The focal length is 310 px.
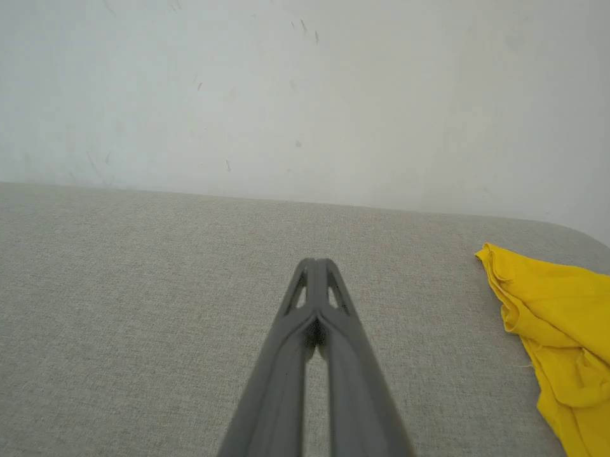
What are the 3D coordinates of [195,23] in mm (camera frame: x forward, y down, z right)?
(436, -286, -153)

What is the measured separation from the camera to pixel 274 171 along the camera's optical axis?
1.802 feet

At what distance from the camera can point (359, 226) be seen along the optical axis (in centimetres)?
37.3

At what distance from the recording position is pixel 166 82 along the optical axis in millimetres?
489

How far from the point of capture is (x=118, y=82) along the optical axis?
0.499 metres

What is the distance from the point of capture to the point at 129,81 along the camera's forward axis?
496 mm

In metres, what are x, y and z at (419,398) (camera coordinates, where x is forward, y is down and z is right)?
(0.191, 0.106, 0.071)

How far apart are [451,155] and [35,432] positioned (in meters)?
0.548

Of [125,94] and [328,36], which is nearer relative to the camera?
[328,36]

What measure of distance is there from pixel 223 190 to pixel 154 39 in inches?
9.98

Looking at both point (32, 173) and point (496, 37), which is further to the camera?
point (32, 173)

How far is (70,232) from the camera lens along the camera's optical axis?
13.18 inches

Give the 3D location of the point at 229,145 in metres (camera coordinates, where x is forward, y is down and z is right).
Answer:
(0.533, -0.140, -0.127)

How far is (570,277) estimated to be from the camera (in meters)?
0.238

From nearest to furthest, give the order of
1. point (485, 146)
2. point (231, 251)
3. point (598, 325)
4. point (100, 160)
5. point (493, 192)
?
1. point (598, 325)
2. point (231, 251)
3. point (485, 146)
4. point (493, 192)
5. point (100, 160)

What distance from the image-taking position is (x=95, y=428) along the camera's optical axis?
0.573 ft

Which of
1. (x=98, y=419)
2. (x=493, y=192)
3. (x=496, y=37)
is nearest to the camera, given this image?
(x=98, y=419)

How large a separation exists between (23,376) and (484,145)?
57.8 cm

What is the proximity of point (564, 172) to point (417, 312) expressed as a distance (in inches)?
16.73

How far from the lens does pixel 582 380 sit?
0.188 meters

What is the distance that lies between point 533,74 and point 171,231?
1.670ft

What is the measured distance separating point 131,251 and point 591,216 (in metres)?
0.693

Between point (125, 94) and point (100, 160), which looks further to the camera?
point (100, 160)
